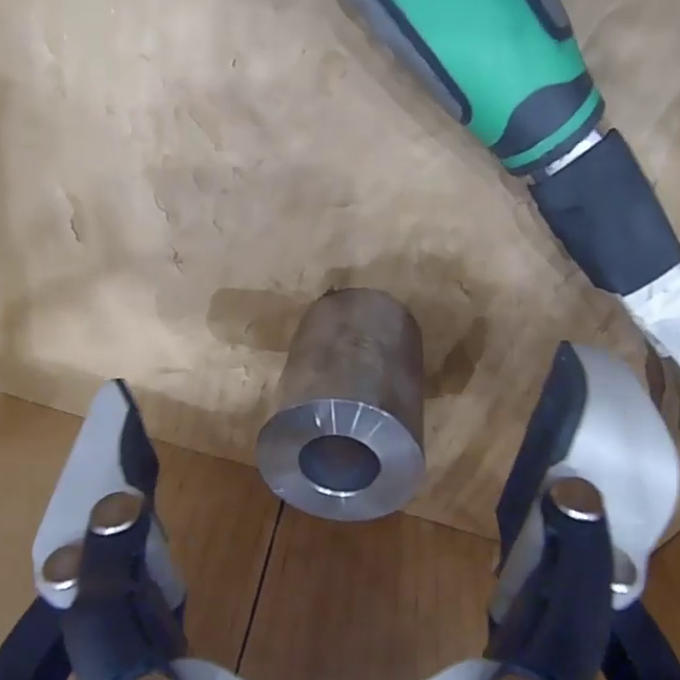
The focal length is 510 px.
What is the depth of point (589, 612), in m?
0.07
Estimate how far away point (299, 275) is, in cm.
14.5
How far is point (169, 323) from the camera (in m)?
0.16
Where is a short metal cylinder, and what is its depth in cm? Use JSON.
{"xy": [343, 377], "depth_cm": 11.6}
